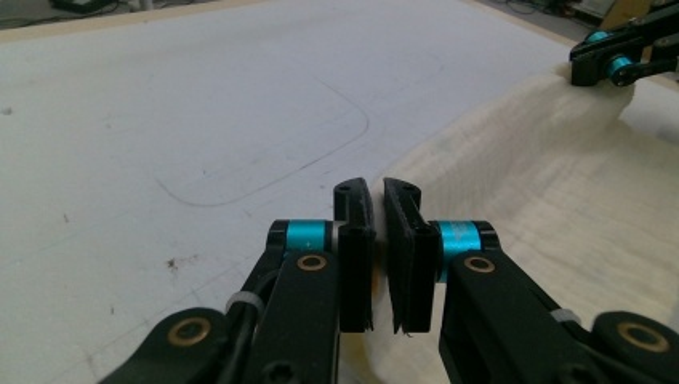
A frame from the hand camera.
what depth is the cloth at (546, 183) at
Roughly 22.3 centimeters
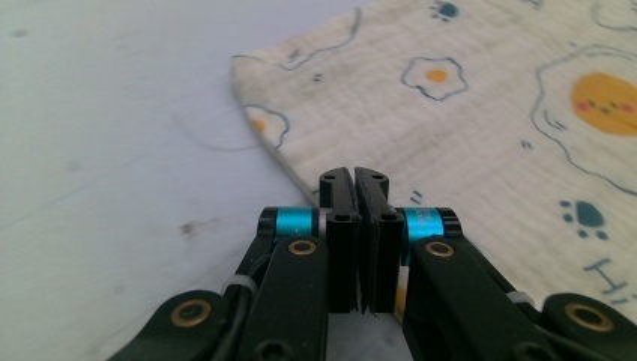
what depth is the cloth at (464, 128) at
Roughly 13.8 centimeters
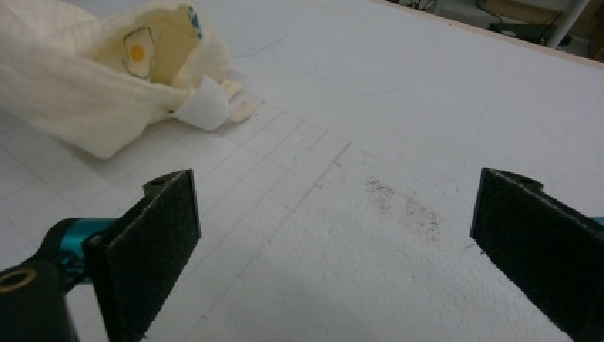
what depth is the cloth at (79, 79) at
Roughly 16.5 centimeters
